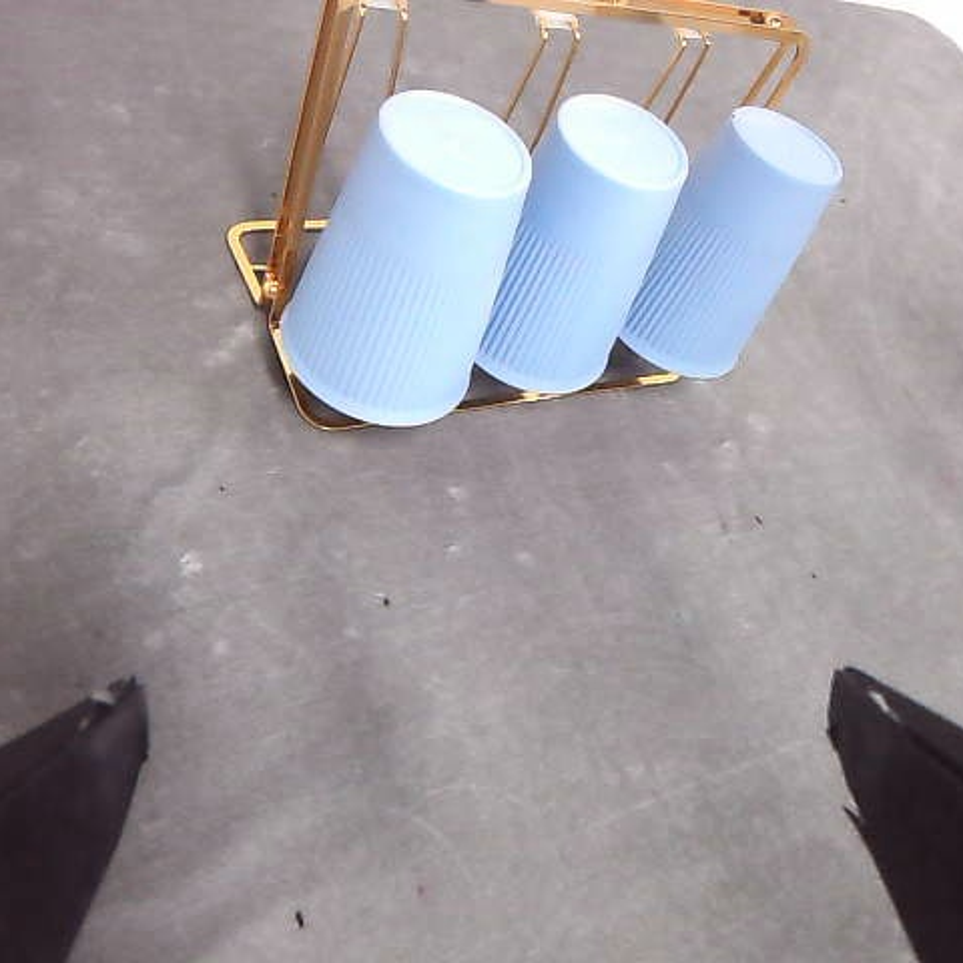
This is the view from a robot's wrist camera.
> I need to point straight at the holder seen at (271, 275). How much left/right, how much up/down? A rough figure will do.
The move is 102 mm to the left and 14 mm up.
> Check whether the blue cup seen at (763, 181) lies right of the TCP.
Yes
> What advance is still needed to bring the fingertips level with the holder? A rough figure will do.
Looks like 320 mm.
> In the wrist-mounted camera's picture, how far above or below the tool's aim does the blue cup seen at (763, 181) appear? A rough figure will do.
Around 55 mm up, I think.
